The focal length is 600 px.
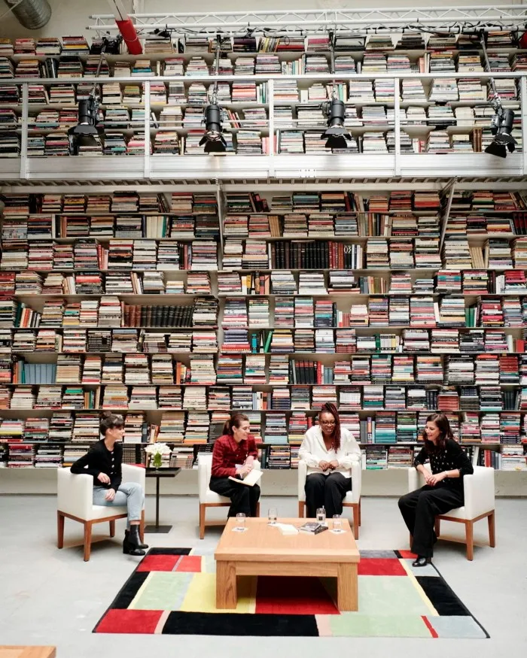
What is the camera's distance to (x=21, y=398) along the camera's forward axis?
6305 mm

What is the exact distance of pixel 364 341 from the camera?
6223 mm

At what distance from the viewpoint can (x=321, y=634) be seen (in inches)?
117

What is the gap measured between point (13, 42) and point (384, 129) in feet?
14.6

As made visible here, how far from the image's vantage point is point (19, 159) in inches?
231

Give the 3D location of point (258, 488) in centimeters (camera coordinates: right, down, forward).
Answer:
(-4, 130, 486)

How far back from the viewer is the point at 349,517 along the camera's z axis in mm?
5480

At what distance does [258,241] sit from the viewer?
6.32m

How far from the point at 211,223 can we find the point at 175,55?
76.9 inches

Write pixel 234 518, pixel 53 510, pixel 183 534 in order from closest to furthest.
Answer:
pixel 234 518 → pixel 183 534 → pixel 53 510

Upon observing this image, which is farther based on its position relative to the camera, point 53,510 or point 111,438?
point 53,510

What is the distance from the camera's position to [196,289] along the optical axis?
6.30 m

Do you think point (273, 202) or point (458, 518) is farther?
point (273, 202)

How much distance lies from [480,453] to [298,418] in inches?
76.5

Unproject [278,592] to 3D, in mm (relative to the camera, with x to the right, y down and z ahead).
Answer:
(86, 1546, 3484)

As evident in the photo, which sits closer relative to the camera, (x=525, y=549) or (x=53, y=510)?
(x=525, y=549)

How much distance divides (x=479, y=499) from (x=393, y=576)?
96 centimetres

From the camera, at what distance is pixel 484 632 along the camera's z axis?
2996 mm

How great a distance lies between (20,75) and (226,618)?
609 centimetres

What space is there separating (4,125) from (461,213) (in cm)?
498

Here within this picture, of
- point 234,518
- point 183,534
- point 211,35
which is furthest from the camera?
point 211,35

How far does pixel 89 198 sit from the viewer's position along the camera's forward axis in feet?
21.1

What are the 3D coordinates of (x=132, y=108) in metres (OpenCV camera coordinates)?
(-1.42, -2.39, 6.45)
